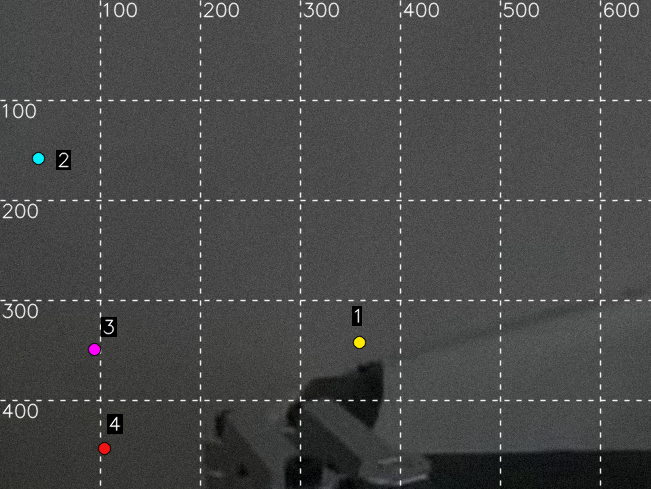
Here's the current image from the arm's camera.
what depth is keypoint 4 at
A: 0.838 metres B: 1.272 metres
A
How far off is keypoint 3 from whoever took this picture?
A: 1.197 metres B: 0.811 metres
B
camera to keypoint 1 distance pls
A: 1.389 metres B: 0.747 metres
B
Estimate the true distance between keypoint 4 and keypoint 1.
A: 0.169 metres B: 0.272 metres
B
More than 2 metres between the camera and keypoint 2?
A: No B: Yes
A
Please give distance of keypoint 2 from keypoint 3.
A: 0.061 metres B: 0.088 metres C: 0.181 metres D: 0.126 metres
C
